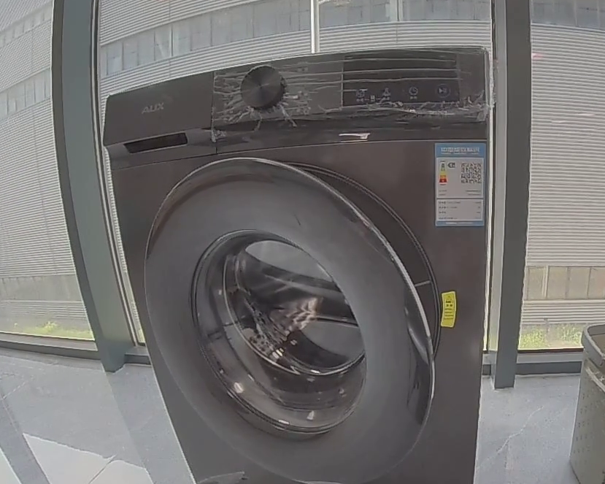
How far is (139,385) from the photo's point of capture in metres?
1.335

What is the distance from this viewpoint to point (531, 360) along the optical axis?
1012mm

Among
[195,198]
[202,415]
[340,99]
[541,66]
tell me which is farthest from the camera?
[541,66]

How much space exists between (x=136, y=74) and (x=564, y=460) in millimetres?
1747

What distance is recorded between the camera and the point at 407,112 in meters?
0.455

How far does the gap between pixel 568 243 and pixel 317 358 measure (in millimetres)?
827

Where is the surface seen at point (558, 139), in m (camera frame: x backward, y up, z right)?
(-0.883, 0.310, 0.684)

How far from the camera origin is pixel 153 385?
1.327 meters

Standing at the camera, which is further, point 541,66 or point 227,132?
point 541,66

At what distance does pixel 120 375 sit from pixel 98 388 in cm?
10.6

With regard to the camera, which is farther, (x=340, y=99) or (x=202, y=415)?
(x=202, y=415)

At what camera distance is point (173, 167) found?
581mm

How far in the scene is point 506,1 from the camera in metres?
0.791

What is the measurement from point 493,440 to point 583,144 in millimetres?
857

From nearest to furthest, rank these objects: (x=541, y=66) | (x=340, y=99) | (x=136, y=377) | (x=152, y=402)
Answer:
(x=340, y=99) < (x=541, y=66) < (x=152, y=402) < (x=136, y=377)

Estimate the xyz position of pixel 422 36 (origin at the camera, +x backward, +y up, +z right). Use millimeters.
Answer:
(-994, 597, 310)

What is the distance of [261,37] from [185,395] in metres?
1.020

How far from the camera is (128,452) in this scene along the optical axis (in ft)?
3.176

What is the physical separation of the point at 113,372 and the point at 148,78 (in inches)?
42.93

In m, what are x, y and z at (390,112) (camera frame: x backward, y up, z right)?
(-0.460, 0.163, 0.103)

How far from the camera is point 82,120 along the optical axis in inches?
53.47

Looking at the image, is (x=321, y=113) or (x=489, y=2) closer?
(x=321, y=113)

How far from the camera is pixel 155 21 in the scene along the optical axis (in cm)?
125.7
